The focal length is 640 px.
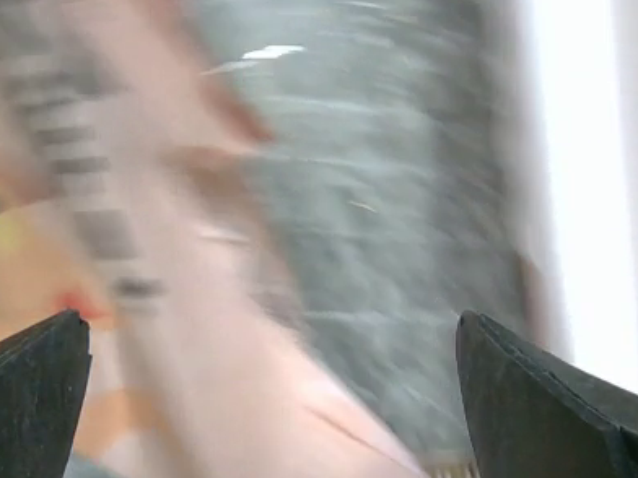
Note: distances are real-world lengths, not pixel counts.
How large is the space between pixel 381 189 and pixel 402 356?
8.4 centimetres

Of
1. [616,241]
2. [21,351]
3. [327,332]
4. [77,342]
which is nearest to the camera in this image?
[21,351]

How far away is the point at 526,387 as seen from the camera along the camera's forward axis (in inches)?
4.12

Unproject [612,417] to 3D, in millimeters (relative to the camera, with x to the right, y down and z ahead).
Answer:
(39, 24, 86)

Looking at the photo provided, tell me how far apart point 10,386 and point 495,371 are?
0.287 ft

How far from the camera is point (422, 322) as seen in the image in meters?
0.320

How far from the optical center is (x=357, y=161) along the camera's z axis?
32.1cm

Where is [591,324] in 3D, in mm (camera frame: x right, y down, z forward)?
(139, 44, 330)

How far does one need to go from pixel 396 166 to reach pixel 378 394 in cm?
11.3

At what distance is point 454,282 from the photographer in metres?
0.323

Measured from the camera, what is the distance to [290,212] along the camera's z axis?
316mm

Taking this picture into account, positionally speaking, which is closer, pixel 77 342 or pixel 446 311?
pixel 77 342

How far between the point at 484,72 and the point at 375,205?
3.56 inches

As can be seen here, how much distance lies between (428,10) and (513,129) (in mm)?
75

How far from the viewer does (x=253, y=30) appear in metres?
0.319

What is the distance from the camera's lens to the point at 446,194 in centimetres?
32.6

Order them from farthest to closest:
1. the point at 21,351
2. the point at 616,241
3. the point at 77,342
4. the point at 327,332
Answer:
the point at 616,241
the point at 327,332
the point at 77,342
the point at 21,351

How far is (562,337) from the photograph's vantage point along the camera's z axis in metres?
0.327

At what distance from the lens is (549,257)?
330mm

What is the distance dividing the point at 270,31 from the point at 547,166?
157mm

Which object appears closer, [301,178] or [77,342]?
[77,342]

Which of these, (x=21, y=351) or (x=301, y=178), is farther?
(x=301, y=178)

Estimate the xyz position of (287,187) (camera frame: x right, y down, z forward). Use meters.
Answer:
(-0.016, -0.025, 0.316)
